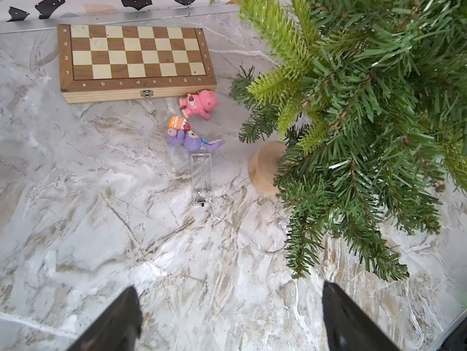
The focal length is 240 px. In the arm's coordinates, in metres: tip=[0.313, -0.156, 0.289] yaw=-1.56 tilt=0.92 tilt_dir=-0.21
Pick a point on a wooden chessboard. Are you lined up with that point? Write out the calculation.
Wooden chessboard: pixel (117, 62)
Where the gripper would land if it went straight down: (179, 283)
Gap right in the image ≈ -0.126 m
Gap up in the image ≈ 0.300 m
Image right, in the arm's axes = (cos(yaw), sin(yaw)) = (cos(-1.56), sin(-1.56)) = (0.011, -1.000)
Image up, in the arm's axes = (-sin(yaw), cos(yaw)) = (1.000, 0.011)
Move = gap right · image right + gap up · image up = -0.126 · (0.011, -1.000) + 0.300 · (1.000, 0.011) = (0.299, 0.129) m
New position = tip + move = (0.313, -0.156) + (0.299, 0.129) = (0.612, -0.027) m
Length of the move = √(0.299² + 0.129²) = 0.326 m
Lined up (within 0.02 m)? 0.326 ≥ 0.02, so no
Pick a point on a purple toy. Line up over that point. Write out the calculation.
Purple toy: pixel (188, 138)
Where the gripper would land if it went straight down: (179, 283)
Gap right in the image ≈ -0.006 m (measured parallel to the ground, though from here the point appears right of the landing spot)
Gap up in the image ≈ 0.192 m
Image right, in the arm's axes = (cos(yaw), sin(yaw)) = (cos(-1.56), sin(-1.56)) = (0.011, -1.000)
Image up, in the arm's axes = (-sin(yaw), cos(yaw)) = (1.000, 0.011)
Move = gap right · image right + gap up · image up = -0.006 · (0.011, -1.000) + 0.192 · (1.000, 0.011) = (0.192, 0.008) m
New position = tip + move = (0.313, -0.156) + (0.192, 0.008) = (0.505, -0.148) m
Length of the move = √(0.192² + 0.008²) = 0.192 m
Already lined up (within 0.02 m)? 0.192 ≥ 0.02, so no
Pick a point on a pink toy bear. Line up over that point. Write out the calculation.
Pink toy bear: pixel (197, 105)
Where the gripper would land if it went straight down: (179, 283)
Gap right in the image ≈ 0.007 m
Gap up in the image ≈ 0.257 m
Image right, in the arm's axes = (cos(yaw), sin(yaw)) = (cos(-1.56), sin(-1.56)) = (0.011, -1.000)
Image up, in the arm's axes = (-sin(yaw), cos(yaw)) = (1.000, 0.011)
Move = gap right · image right + gap up · image up = 0.007 · (0.011, -1.000) + 0.257 · (1.000, 0.011) = (0.257, -0.004) m
New position = tip + move = (0.313, -0.156) + (0.257, -0.004) = (0.570, -0.160) m
Length of the move = √(0.257² + (-0.004)²) = 0.257 m
Already lined up (within 0.02 m)? 0.257 ≥ 0.02, so no
